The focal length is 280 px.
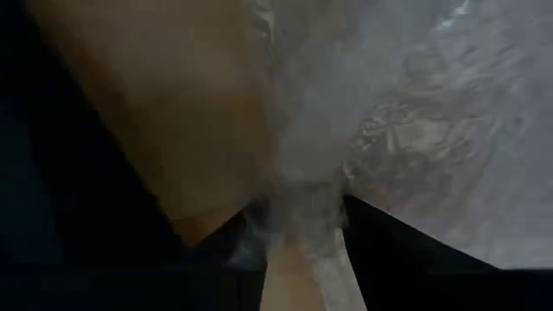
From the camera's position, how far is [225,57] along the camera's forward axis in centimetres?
9.0

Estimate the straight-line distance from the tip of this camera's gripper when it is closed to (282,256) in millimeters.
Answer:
27

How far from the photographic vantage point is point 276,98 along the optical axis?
9.5cm

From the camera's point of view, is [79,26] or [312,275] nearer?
[79,26]

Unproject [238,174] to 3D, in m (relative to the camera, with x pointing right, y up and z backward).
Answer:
(-0.015, -0.006, -0.106)

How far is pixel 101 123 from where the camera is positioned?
98 millimetres

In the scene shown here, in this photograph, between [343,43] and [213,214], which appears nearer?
[343,43]

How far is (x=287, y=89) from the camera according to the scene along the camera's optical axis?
0.094m

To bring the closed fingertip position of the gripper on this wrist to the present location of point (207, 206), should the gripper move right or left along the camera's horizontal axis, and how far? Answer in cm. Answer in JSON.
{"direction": "left", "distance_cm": 3.9}

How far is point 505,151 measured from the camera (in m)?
0.103

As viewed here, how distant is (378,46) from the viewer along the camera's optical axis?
0.089 metres

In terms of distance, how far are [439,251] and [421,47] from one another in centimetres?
6.4

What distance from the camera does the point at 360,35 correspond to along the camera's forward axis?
0.088 m

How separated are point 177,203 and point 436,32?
110 mm

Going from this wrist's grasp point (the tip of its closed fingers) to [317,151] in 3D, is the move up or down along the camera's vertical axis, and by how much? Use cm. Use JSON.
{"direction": "up", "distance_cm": 2.1}

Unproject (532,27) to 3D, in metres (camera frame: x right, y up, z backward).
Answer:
(0.080, 0.041, -0.087)

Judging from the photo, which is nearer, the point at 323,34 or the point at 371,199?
the point at 323,34

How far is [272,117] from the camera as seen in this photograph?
0.098m

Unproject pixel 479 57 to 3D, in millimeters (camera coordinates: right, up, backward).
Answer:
(66, 33, -90)

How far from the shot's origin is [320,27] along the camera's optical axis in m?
0.087

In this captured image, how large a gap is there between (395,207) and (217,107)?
77mm

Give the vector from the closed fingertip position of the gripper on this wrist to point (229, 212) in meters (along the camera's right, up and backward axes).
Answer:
(-0.030, -0.003, -0.003)

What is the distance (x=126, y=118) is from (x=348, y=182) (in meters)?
0.084
